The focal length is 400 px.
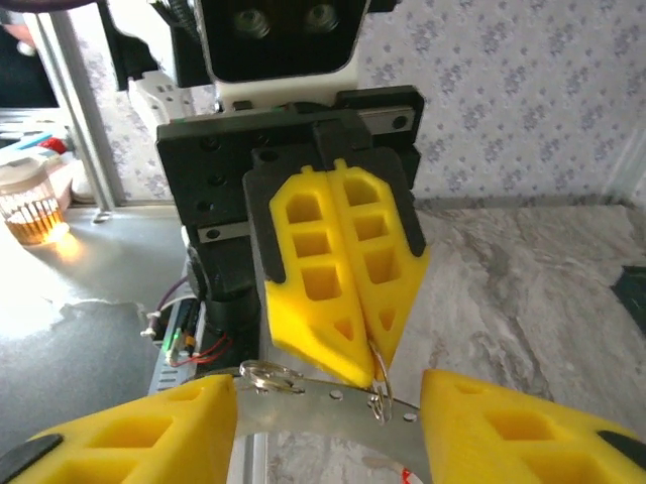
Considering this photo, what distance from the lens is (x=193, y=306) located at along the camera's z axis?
53.6 centimetres

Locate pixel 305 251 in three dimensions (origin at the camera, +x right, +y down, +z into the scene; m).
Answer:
(-0.006, 0.003, 0.119)

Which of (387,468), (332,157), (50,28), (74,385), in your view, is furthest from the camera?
(50,28)

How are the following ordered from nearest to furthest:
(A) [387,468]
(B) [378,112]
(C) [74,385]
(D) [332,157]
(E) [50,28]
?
1. (D) [332,157]
2. (B) [378,112]
3. (A) [387,468]
4. (C) [74,385]
5. (E) [50,28]

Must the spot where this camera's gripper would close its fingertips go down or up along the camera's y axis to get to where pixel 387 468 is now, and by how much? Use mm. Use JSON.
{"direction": "down", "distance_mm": 182}

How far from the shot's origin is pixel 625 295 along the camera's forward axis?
0.554 m

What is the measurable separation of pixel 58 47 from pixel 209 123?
59.4 centimetres

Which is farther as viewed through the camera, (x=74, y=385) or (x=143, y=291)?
(x=143, y=291)

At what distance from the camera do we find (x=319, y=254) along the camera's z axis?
0.397 ft

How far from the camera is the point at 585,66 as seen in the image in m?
0.672

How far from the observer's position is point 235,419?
3.71 inches

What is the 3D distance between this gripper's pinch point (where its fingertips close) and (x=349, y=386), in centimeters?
2.4

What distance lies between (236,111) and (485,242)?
24.12 inches

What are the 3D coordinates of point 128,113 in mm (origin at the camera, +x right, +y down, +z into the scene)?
(-325, -215, 650)

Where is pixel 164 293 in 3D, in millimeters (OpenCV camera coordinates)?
(-226, 72, 554)

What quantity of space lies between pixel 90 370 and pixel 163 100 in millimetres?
319

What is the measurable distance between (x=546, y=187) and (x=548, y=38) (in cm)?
29.9

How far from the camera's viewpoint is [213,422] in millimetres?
78

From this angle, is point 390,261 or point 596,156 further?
point 596,156

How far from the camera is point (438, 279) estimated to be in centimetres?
59.4

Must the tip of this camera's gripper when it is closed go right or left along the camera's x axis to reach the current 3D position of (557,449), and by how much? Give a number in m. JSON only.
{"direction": "right", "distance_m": 0.034}

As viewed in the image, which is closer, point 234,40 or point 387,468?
point 234,40

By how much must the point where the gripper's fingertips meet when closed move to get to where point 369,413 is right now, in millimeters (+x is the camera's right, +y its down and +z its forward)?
(13, 16, 24)

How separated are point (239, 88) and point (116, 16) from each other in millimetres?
329

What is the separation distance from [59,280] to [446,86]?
0.684 metres

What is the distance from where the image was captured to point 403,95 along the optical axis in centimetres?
16.4

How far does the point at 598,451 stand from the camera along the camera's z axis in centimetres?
5.8
